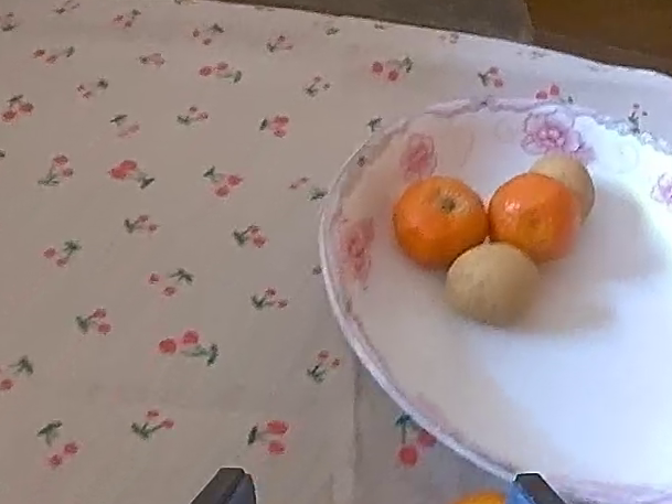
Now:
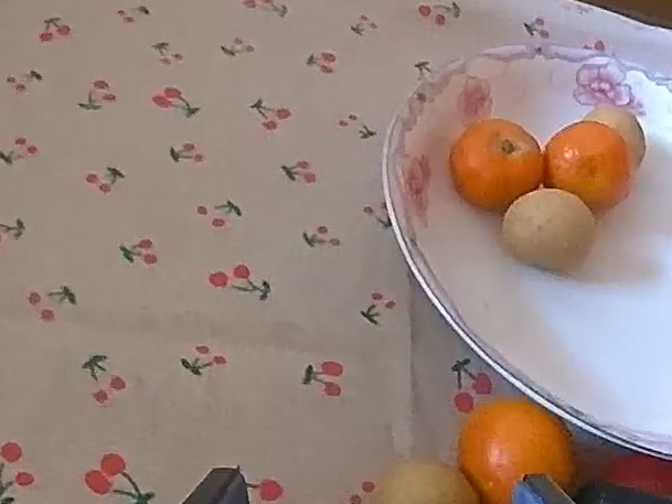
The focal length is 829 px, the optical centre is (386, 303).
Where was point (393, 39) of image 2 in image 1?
[346, 98]
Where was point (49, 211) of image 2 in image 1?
[9, 285]
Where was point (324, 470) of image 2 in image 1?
out of view
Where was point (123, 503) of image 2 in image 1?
out of view
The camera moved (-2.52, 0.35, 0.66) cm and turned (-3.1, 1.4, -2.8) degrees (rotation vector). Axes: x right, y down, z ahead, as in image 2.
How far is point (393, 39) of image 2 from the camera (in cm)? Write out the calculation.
Match in image 1: (346, 98)
Lens distortion: too large to triangulate
Estimated depth ≈ 35.4 cm
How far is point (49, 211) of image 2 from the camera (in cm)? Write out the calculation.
Match in image 1: (9, 285)
Lens distortion: too large to triangulate
Estimated depth ≈ 25.2 cm
